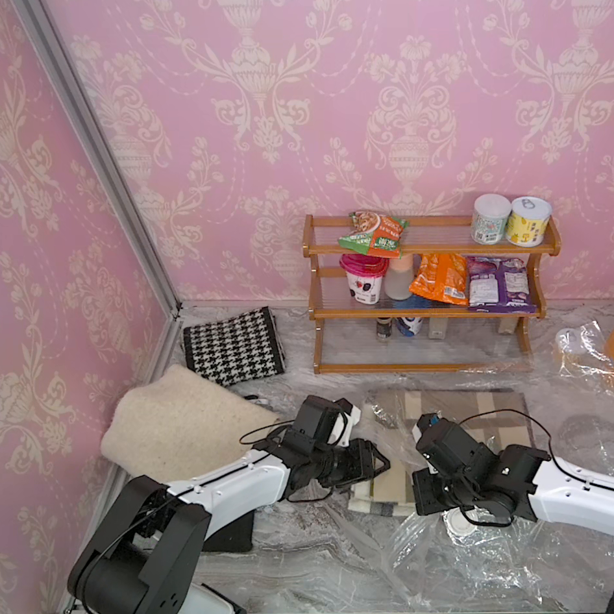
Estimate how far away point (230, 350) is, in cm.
108.5
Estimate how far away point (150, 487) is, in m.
0.483
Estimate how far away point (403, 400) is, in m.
0.968
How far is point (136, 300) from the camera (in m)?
1.114
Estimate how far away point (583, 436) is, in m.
0.994
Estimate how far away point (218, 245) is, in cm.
113.0
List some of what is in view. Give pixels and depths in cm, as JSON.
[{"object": "black white houndstooth scarf", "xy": [242, 348], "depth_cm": 108.5}, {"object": "wooden three-tier shelf", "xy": [363, 267], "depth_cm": 95.2}, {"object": "green white cup can", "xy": [490, 228], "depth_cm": 90.0}, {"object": "red green snack packet", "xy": [374, 233], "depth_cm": 89.1}, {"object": "orange snack bag", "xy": [440, 276], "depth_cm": 102.2}, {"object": "small white bottle on shelf", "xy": [399, 272], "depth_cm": 98.0}]
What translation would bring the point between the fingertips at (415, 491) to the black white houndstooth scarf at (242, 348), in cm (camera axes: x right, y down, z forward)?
-36.8, -24.5, 26.4
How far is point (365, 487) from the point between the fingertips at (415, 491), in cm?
10.8
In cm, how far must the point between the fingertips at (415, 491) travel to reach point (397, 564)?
13.4
